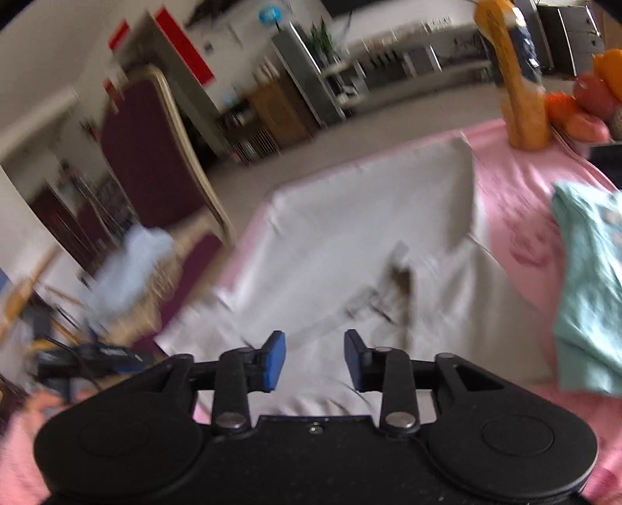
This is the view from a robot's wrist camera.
Of the pair point (235, 76) and the white T-shirt near (350, 233), the one farther out is point (235, 76).
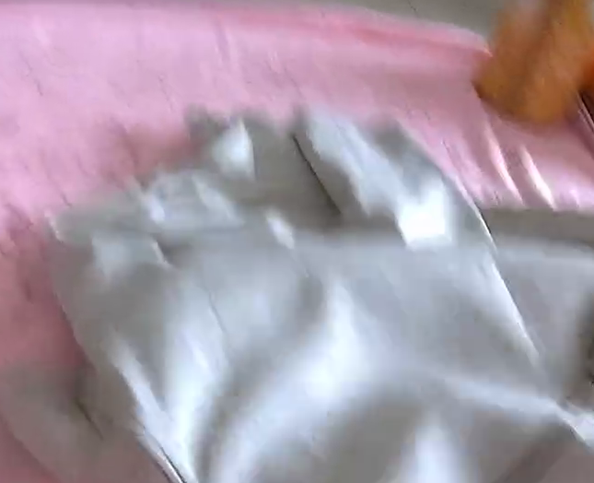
Of the pair point (494, 147) and point (9, 343), the one farther out is point (494, 147).
